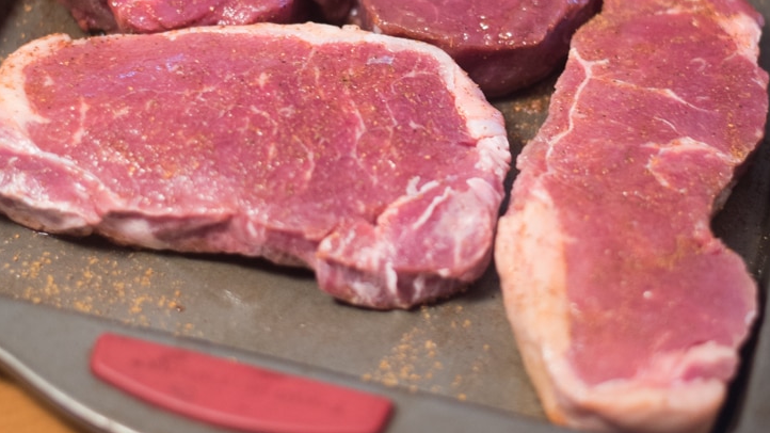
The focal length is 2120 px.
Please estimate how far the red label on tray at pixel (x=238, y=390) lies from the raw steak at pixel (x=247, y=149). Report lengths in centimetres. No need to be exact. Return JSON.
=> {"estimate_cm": 11}
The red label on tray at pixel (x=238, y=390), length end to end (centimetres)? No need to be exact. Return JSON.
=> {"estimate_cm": 9}
